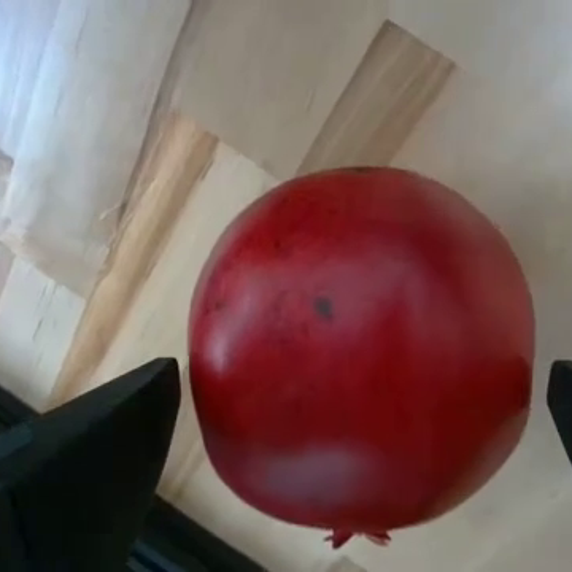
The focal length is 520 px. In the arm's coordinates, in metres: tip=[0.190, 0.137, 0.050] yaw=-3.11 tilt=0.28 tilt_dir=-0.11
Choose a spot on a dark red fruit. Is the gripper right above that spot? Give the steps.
Dark red fruit: at (359, 318)
Going straight down, the gripper lands at: (368, 380)
Offset right in the image ≈ 0.002 m
Offset up in the image ≈ 0.021 m
Image right, in the arm's axes = (cos(yaw), sin(yaw)) = (cos(-3.11), sin(-3.11)) = (-1.000, -0.032)
Image up, in the arm's axes = (-sin(yaw), cos(yaw)) = (0.032, -1.000)
Move = offset right × image right + offset up × image up = 0.002 × (-1.000, -0.032) + 0.021 × (0.032, -1.000) = (-0.001, -0.021) m
Target = tip + move = (0.190, 0.137) + (-0.001, -0.021) = (0.189, 0.116) m
Length of the move = √((-0.001)² + (-0.021)²) = 0.021 m
Lined up (within 0.02 m)? 0.021 ≥ 0.02, so no
